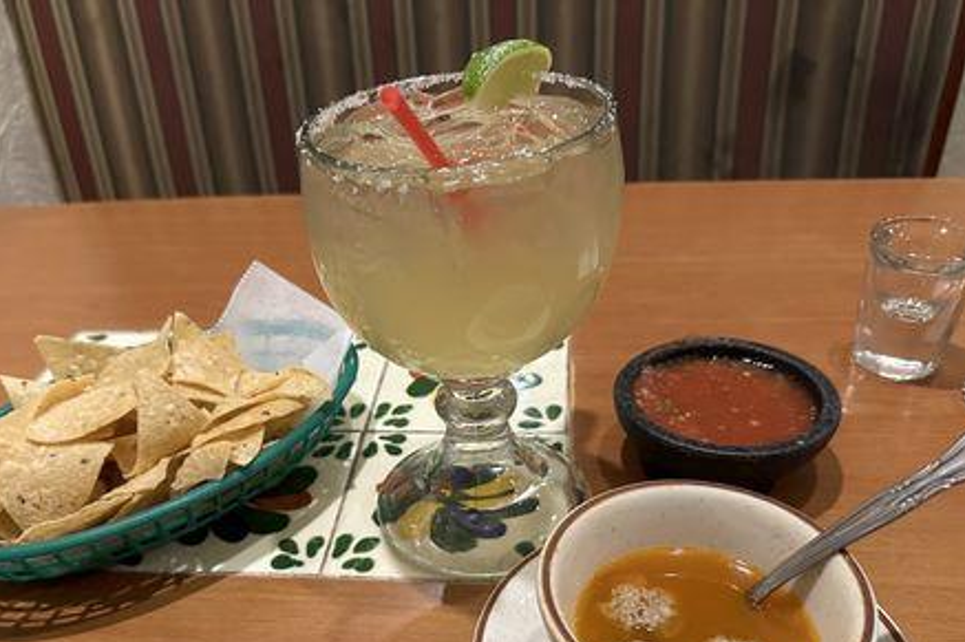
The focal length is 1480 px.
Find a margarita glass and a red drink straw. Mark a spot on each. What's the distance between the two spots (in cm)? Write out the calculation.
Margarita glass: pixel (469, 285), depth ≈ 54.3 cm
Red drink straw: pixel (425, 144), depth ≈ 53.9 cm
Gap in the image plane ≈ 5.4 cm
Depth gap = 54.3 − 53.9 = 0.4 cm
Straight-line distance = √(gap in the image plane² + depth gap²) = √(5.4² + 0.4²) = 5.4 cm
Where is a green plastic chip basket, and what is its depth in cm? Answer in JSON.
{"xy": [135, 523], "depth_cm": 56.7}
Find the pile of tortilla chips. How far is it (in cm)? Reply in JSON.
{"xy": [102, 437], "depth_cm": 60.0}
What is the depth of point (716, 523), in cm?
52.5
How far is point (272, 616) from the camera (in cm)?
57.7
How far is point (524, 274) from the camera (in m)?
0.544
